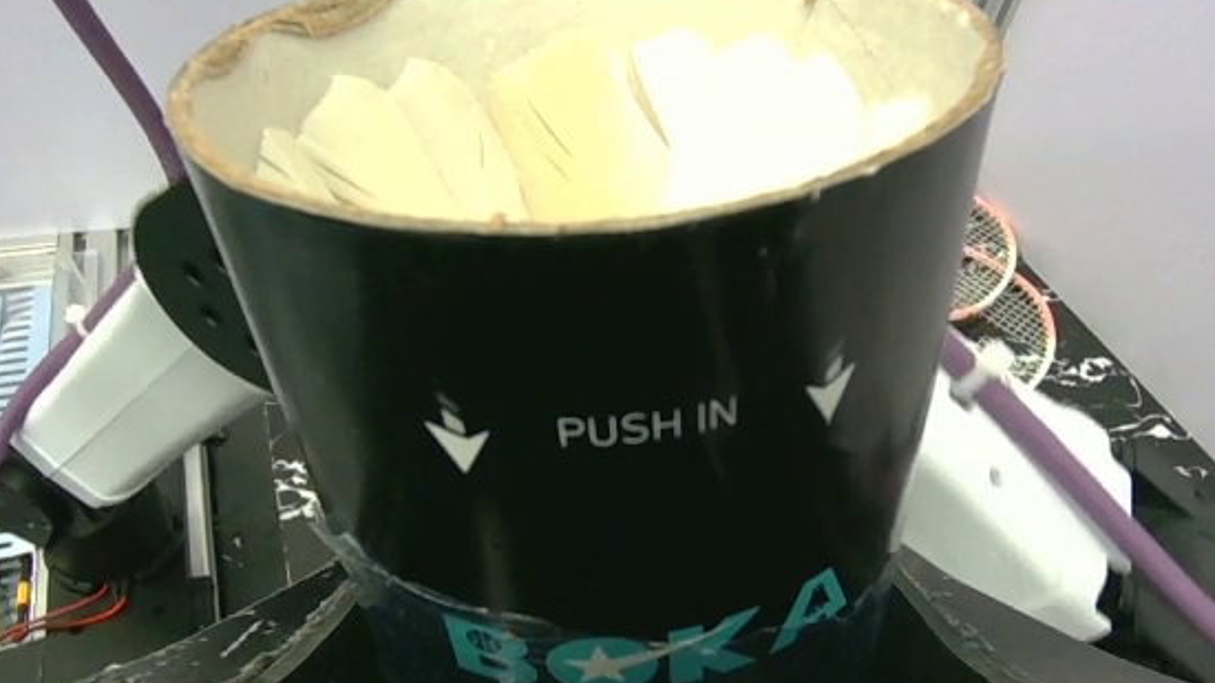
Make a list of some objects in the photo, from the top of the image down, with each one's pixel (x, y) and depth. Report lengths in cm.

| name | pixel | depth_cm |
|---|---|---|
| badminton racket | [988, 266] | 81.9 |
| badminton racket | [1019, 317] | 78.3 |

